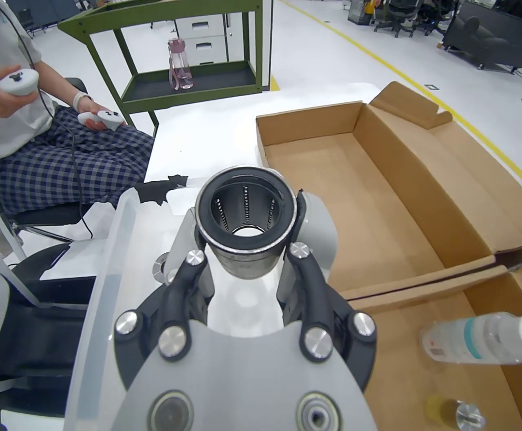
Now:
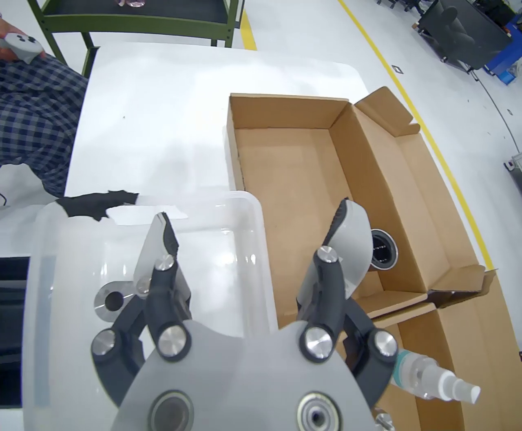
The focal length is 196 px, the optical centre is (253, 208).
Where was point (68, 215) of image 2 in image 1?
[140, 201]
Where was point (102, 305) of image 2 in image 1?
[157, 273]
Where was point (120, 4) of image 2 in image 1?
[176, 88]
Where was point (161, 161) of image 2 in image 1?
[208, 176]
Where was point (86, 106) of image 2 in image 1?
[155, 148]
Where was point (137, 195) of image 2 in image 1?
[187, 177]
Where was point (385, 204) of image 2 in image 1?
[421, 178]
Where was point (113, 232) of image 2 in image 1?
[170, 228]
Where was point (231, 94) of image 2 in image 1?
[257, 117]
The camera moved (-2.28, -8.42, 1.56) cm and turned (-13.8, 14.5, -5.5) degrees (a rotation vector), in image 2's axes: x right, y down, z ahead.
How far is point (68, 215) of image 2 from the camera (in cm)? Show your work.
In image 1: (140, 201)
Lens distortion: too large to triangulate
Depth by eye ≈ 17.5 cm
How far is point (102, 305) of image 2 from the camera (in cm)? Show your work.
In image 1: (157, 273)
Lens distortion: small
Corrected for the turn = (157, 273) rotated by (13.8, -14.5, 5.5) degrees = (87, 217)
Parallax in y = 217 - 305 = -88 px
Pixels from centre = 217 - 208 = 9 px
Depth = (focal length · move down - pixels from centre · move ahead) / parallax = (196 · (-8.42) - 9 · 1.56) / (-88) = (-1650.32 - 14.04) / (-88) = -1664.36 / (-88) = 18.9 cm
